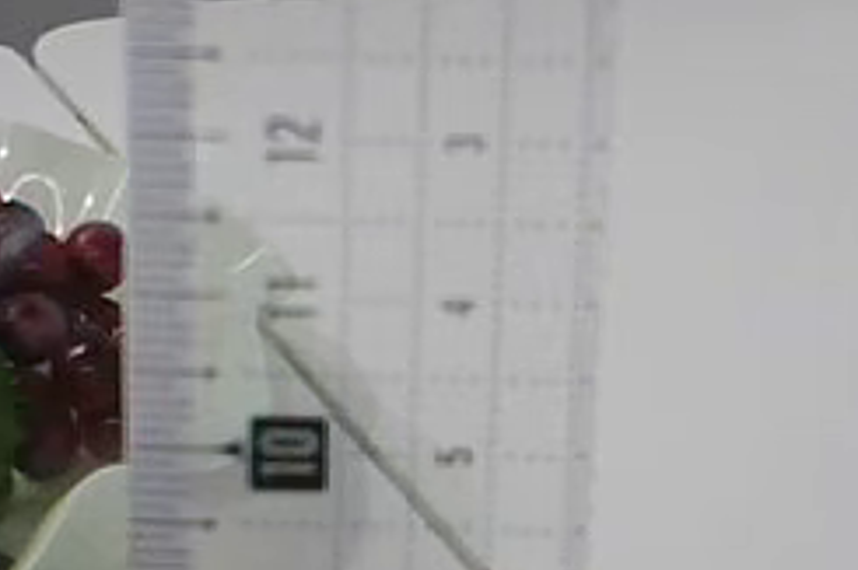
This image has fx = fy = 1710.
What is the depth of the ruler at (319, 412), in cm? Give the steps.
True size ≈ 2.8 cm
Edge pixels: (134, 412), (590, 412)
Apparent size = 590 − 134 = 456 px
Depth = focal length × true size ÷ apparent size = 1710 × 2.8 ÷ 456 = 10.5 cm
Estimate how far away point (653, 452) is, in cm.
45.8
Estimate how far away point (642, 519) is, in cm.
43.2
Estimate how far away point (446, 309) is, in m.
0.106
